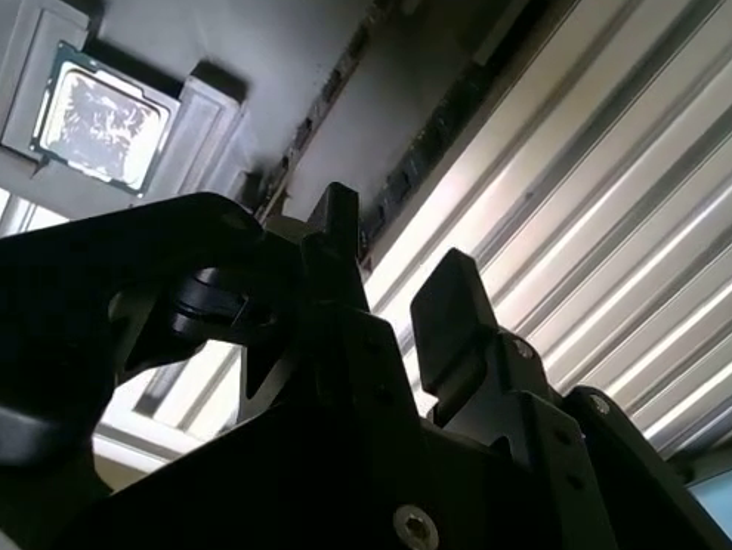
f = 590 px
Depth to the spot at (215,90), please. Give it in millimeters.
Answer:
177
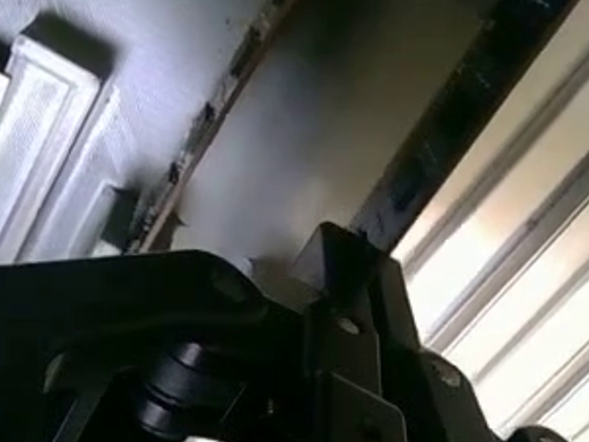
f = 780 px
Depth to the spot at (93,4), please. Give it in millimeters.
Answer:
161
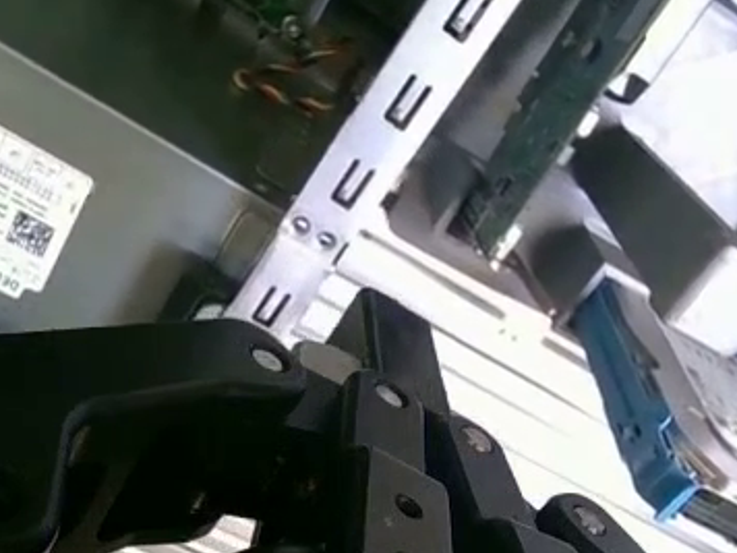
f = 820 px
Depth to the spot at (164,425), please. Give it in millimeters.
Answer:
95
